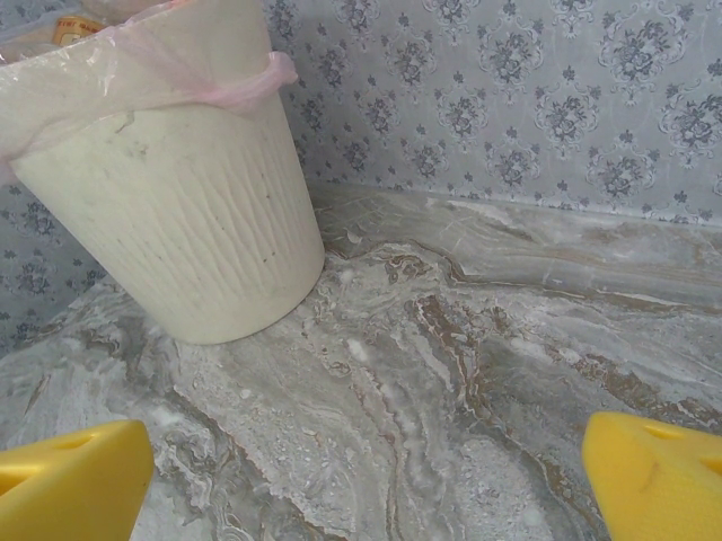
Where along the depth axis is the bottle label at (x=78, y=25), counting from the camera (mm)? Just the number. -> 426
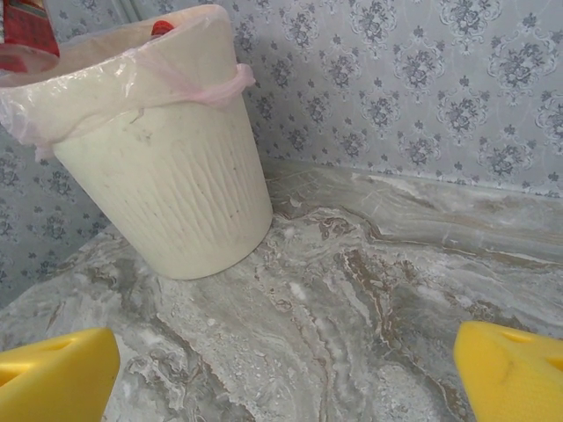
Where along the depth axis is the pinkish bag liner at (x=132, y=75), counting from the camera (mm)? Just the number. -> 303
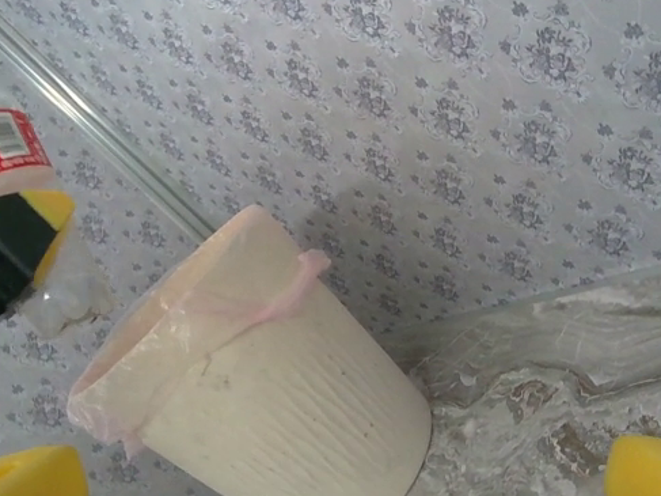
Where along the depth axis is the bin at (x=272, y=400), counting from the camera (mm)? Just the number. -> 459
